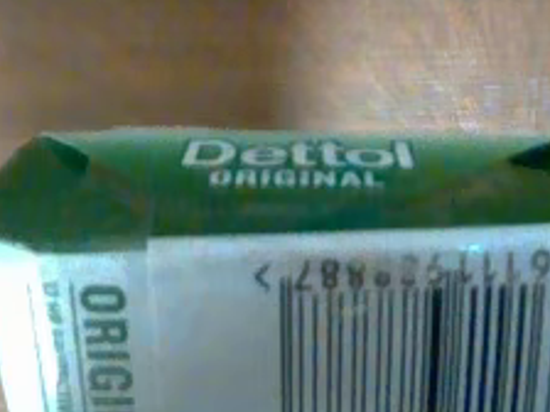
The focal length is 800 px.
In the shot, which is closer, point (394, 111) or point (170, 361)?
point (170, 361)

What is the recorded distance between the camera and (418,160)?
2.55 inches

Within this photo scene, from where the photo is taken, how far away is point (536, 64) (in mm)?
144

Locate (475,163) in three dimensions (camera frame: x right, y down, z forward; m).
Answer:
(0.016, -0.004, 0.065)

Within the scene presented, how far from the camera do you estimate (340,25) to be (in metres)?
0.140

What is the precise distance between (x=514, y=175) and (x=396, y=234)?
0.044ft

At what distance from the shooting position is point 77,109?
143mm

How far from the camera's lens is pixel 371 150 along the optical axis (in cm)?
6.6

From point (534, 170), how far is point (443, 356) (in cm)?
1.7

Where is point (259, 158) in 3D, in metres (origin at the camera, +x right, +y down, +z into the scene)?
(-0.001, -0.004, 0.065)

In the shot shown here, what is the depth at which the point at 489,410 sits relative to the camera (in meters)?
0.061

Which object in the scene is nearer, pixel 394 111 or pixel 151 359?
pixel 151 359

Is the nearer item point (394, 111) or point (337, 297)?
point (337, 297)

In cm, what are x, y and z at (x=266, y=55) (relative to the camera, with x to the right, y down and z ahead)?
(-0.1, -2.7, 14.1)

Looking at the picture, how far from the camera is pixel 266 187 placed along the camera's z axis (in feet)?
0.200

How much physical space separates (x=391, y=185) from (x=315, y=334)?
0.042ft

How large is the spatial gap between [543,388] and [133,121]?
10.0 cm

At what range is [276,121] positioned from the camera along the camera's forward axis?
14.6 centimetres

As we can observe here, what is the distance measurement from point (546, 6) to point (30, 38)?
91 mm

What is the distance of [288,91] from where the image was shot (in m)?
0.144
